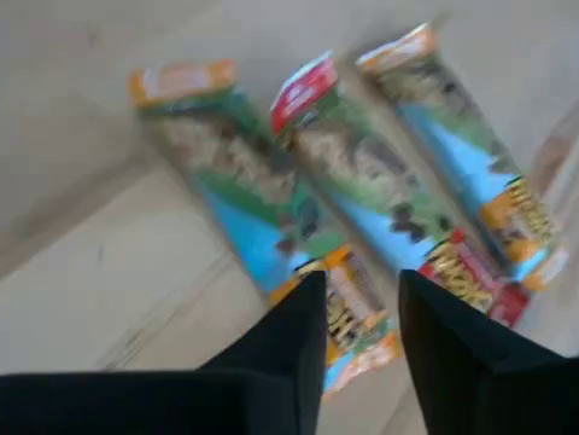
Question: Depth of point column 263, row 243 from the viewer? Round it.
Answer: 14cm

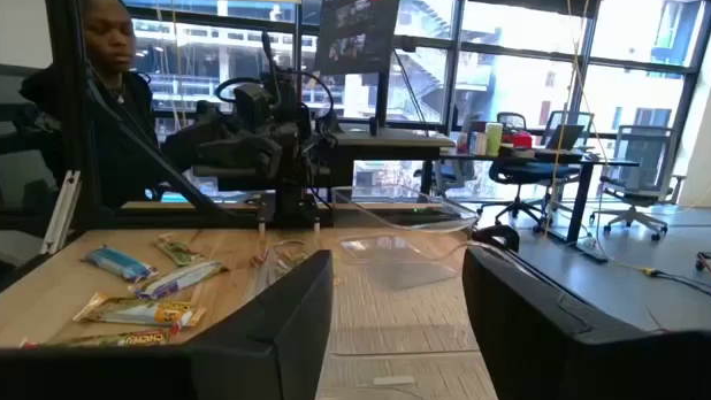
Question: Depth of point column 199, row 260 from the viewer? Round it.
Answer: 59cm

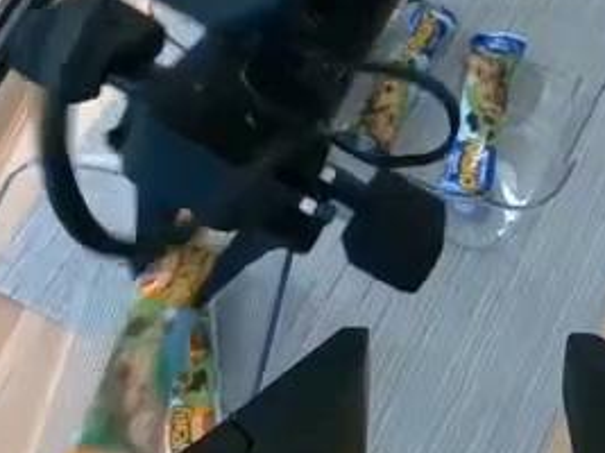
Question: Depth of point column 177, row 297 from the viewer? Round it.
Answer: 36cm

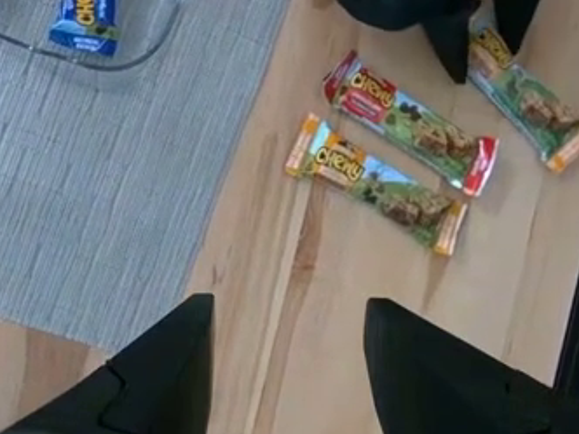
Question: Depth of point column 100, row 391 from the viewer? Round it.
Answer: 7cm

